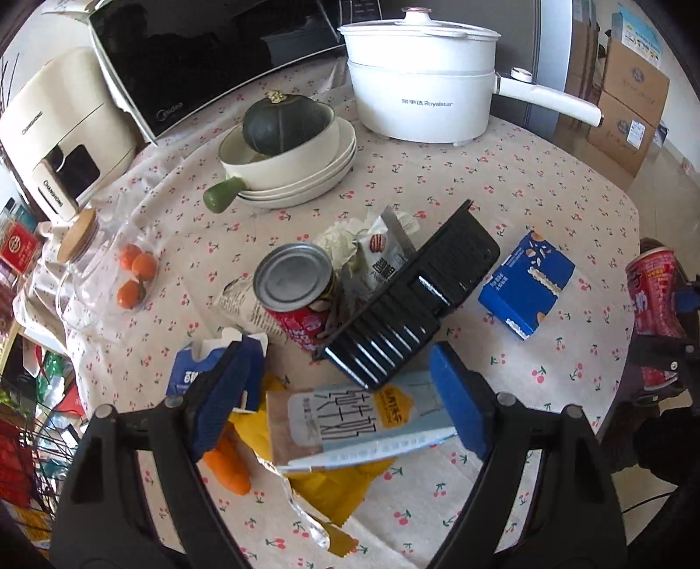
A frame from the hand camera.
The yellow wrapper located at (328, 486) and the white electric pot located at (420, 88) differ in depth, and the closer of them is the yellow wrapper.
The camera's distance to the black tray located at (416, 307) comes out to 0.116 m.
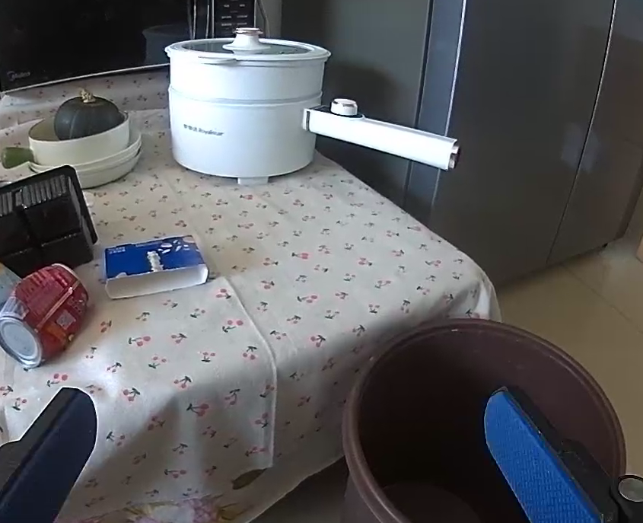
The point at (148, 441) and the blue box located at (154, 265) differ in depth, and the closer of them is the point at (148, 441).
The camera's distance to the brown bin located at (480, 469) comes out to 0.528 m.
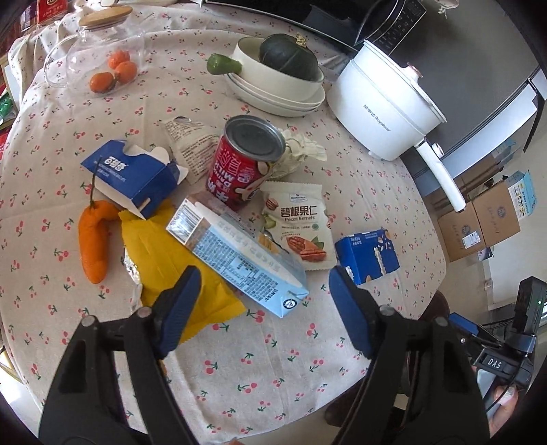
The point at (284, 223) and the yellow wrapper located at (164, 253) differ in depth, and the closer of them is the yellow wrapper located at (164, 253).
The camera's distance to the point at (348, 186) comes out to 0.298 m.
